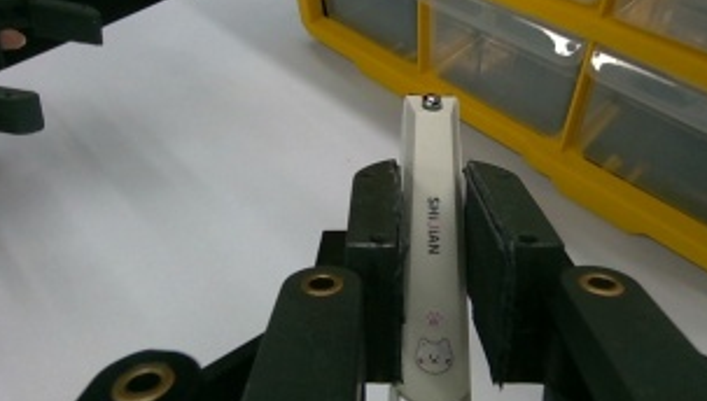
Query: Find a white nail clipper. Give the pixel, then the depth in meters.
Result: column 428, row 243, 0.090 m
